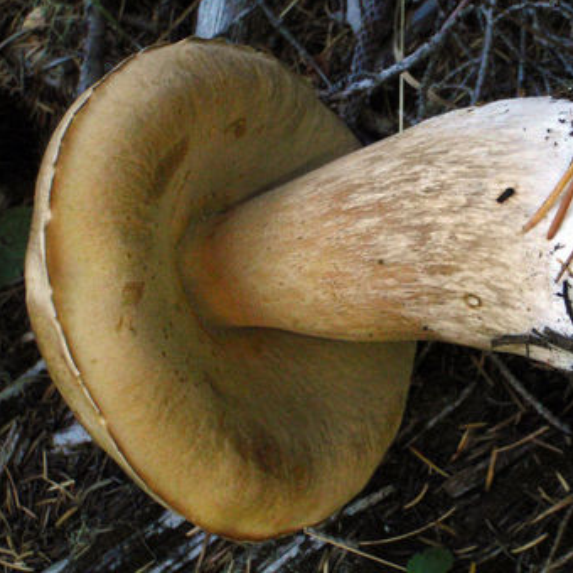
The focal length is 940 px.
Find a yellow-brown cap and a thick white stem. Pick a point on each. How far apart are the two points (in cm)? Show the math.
Yellow-brown cap: pixel (140, 312), depth ≈ 22.9 cm
Thick white stem: pixel (412, 240), depth ≈ 23.8 cm
Difference in the image plane ≈ 6.9 cm
Depth difference = 23.8 − 22.9 = 0.9 cm
Straight-line distance = √(difference in the image plane² + depth difference²) = √(6.9² + 0.9²) = 7.0 cm
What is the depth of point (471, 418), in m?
0.321
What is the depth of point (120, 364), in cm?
22.2
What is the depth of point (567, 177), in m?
0.224
